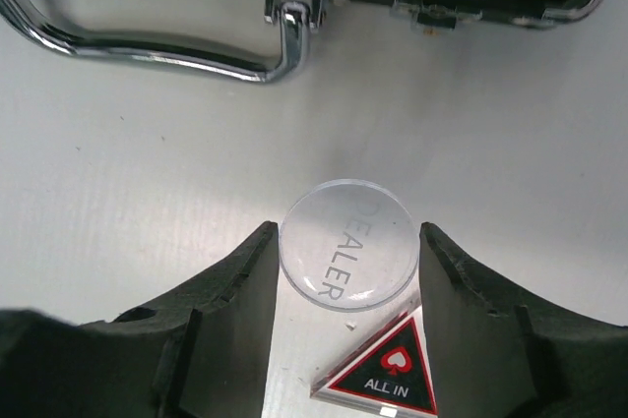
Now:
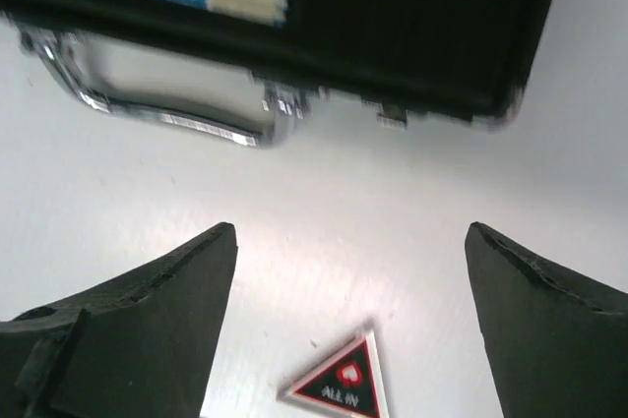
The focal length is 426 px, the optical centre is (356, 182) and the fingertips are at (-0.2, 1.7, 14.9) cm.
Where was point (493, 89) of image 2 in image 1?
out of view
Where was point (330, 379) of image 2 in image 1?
[373, 368]
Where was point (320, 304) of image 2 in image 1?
[354, 279]
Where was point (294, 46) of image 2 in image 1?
out of view
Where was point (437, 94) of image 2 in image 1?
out of view
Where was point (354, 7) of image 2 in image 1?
out of view
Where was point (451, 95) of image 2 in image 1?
out of view
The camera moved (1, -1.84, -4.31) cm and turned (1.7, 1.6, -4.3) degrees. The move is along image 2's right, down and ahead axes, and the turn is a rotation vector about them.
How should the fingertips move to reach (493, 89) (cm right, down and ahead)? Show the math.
Match in image 1: out of view, so can't triangulate
Estimated depth ≈ 17.8 cm
Right of the camera = (x - centre x) · depth / focal length = (493 - 356) · 17.8 / 426 = 5.7 cm
Down from the camera = (y - centre y) · depth / focal length = (89 - 182) · 17.8 / 426 = -3.9 cm
From the fingertips = (right, down, depth) - fingertips = (5.7, -3.9, 17.8) - (-0.2, 1.7, 14.9) = (5.9, -5.6, 2.9) cm
Would closing now pinch that exact spot? no
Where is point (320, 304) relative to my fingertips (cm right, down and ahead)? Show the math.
Match in image 1: (354, 279)
Lens distortion: small
Without the rotation = (354, 279) rotated by (-1.7, -1.6, 4.3) degrees = (334, 292)
Shift in x = 334 - 320 = 14 px
Pixels from centre = 334 - 356 = -22 px
Depth = (focal length · move right - pixels from centre · move ahead) / shift = (426 · 1 - (-22) · (-4.31)) / 14 = (426 - 94.82) / 14 = 331.18 / 14 = 23.7 cm
Right of the camera = (x - centre x) · depth / focal length = (320 - 356) · 23.7 / 426 = -2.0 cm
Down from the camera = (y - centre y) · depth / focal length = (304 - 182) · 23.7 / 426 = 6.8 cm
From the fingertips = (right, down, depth) - fingertips = (-2.0, 6.8, 23.7) - (-0.2, 1.7, 14.9) = (-1.8, 5.1, 8.8) cm
Would closing now pinch that exact spot? no
